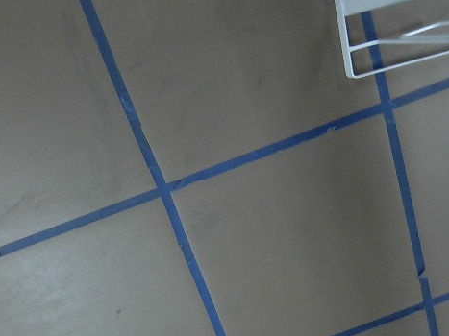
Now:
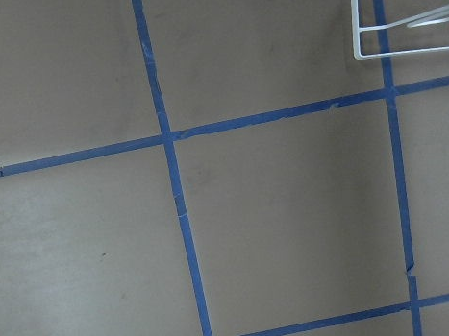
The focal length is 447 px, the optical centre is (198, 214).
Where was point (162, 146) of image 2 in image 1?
[159, 199]
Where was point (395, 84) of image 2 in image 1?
[392, 97]
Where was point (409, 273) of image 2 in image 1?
[420, 276]
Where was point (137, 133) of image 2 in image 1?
[132, 191]
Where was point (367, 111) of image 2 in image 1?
[365, 129]
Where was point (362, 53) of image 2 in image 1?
[355, 72]
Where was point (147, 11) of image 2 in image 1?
[120, 63]
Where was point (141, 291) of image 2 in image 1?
out of view
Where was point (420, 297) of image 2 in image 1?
[433, 296]
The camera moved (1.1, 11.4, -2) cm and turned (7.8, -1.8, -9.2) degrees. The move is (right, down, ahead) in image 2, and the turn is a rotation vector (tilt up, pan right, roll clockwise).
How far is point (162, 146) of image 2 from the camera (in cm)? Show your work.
In image 1: (159, 199)
Lens distortion: small
Without the rotation = (159, 199) rotated by (-7.8, 1.8, 9.2) degrees = (171, 255)
Shift in y = 255 - 146 = 109 px
Pixels from centre = 255 - 214 = 41 px
Depth = (focal length * move down - pixels from centre * move ahead) / shift = (447 * 11.4 - 41 * (-2)) / 109 = (5095.8 - (-82)) / 109 = 5177.8 / 109 = 47.5 cm
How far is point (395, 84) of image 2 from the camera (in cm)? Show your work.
In image 1: (392, 97)
Lens distortion: small
Without the rotation = (392, 97) rotated by (-7.8, 1.8, 9.2) degrees = (416, 192)
Shift in y = 192 - 84 = 108 px
Pixels from centre = 192 - 214 = -22 px
Depth = (focal length * move down - pixels from centre * move ahead) / shift = (447 * 11.4 - (-22) * (-2)) / 108 = (5095.8 - 44) / 108 = 5051.8 / 108 = 46.8 cm
